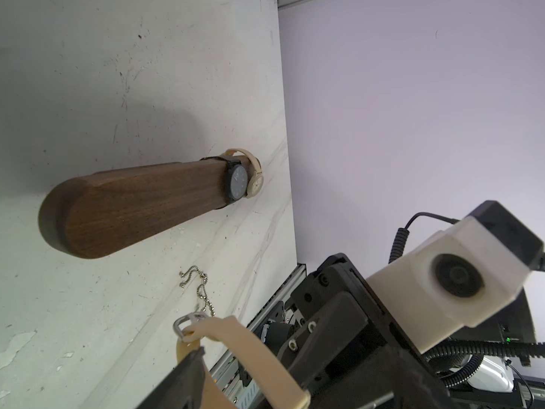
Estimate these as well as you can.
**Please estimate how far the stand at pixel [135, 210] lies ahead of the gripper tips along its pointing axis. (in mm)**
106 mm in the pointing direction.

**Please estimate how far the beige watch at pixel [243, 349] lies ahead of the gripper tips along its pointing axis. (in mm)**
10 mm in the pointing direction.

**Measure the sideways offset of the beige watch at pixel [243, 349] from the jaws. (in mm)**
24 mm left, more or less.

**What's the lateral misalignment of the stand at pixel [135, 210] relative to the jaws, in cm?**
12 cm left.

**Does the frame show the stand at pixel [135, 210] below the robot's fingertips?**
No.

